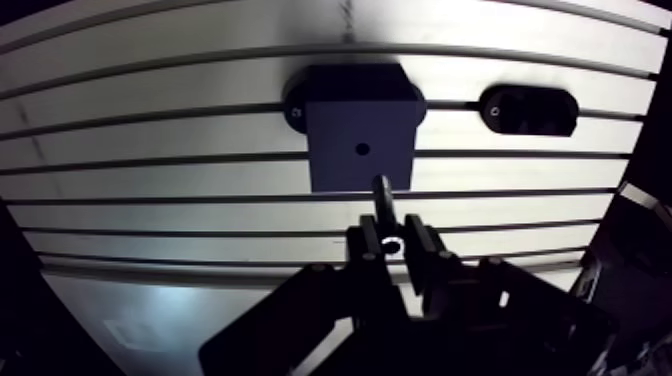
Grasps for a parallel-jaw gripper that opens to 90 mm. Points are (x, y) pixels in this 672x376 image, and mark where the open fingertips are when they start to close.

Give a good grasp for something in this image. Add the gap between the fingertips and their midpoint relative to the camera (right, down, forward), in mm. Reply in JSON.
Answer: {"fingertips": [[532, 137], [539, 76]], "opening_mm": 62, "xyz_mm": [192, -75, 300]}

